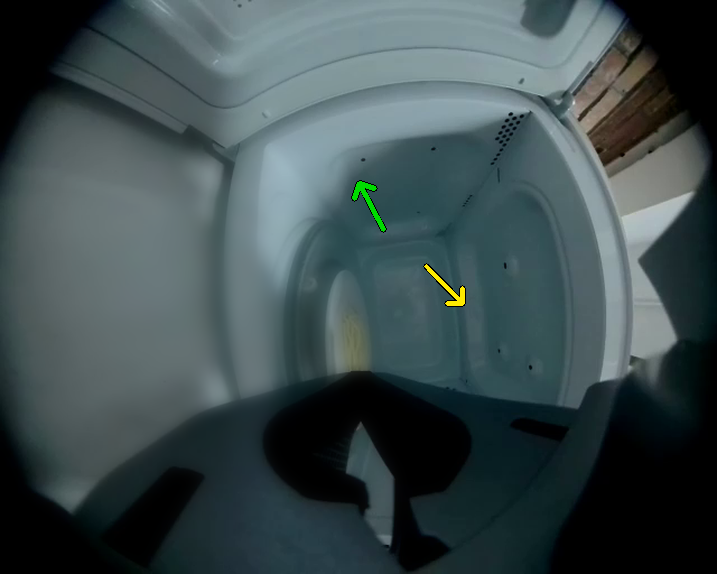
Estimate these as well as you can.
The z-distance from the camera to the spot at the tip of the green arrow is 15.1 cm.
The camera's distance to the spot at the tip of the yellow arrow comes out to 26.7 cm.
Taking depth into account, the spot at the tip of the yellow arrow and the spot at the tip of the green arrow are 25.0 cm apart.
